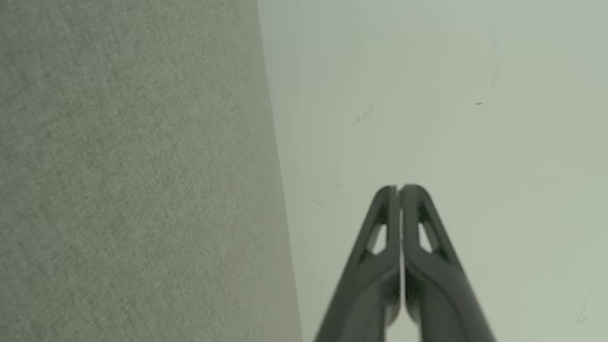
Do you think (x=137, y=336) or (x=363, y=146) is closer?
(x=137, y=336)

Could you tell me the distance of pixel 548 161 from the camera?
0.59 meters

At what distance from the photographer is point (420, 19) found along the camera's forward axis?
0.55 meters

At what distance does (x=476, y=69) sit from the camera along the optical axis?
561 millimetres

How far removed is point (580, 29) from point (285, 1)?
1.296ft

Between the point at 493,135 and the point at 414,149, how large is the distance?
12.2cm

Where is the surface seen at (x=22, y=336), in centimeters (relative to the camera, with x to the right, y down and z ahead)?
(-9.3, 5.5, 15.9)

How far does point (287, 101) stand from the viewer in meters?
0.64

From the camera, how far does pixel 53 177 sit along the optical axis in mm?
168

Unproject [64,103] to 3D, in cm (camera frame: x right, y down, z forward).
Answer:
(-8.5, -2.5, 17.1)

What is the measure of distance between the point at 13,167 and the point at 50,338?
6.3 cm

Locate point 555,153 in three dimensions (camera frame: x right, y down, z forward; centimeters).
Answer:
(38.3, -2.7, 58.6)

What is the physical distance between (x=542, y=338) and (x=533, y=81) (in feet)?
1.77

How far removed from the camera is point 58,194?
17.0 centimetres

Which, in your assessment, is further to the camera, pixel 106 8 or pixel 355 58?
pixel 355 58

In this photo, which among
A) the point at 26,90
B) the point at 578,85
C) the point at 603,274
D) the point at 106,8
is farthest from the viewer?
the point at 603,274

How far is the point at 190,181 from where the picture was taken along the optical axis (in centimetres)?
25.7

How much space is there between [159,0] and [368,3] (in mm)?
381

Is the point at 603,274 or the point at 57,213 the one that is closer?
the point at 57,213

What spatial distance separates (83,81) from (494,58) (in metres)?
0.52

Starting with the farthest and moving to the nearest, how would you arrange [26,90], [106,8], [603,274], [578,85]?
[603,274]
[578,85]
[106,8]
[26,90]

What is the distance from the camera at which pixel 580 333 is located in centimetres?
74.3

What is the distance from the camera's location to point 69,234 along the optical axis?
175 mm
